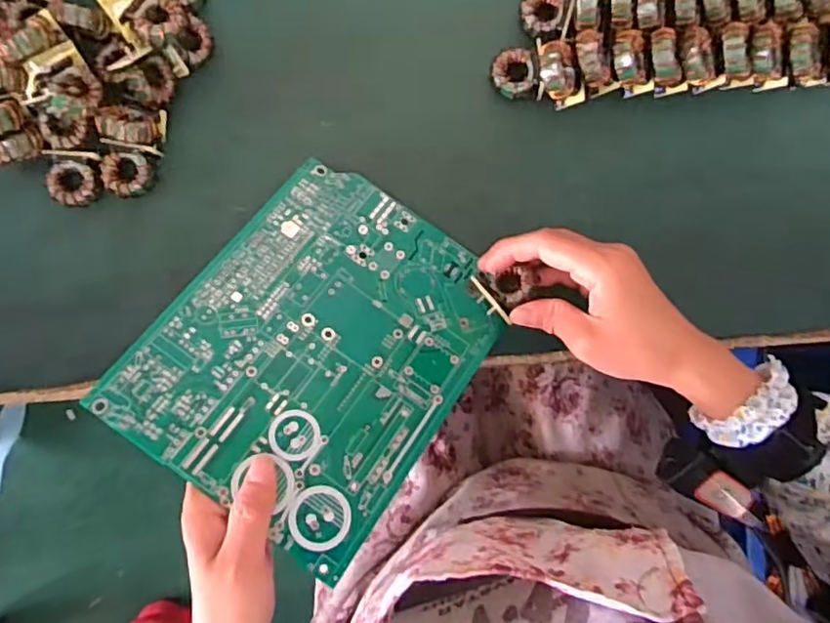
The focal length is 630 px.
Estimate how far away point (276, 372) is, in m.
0.40
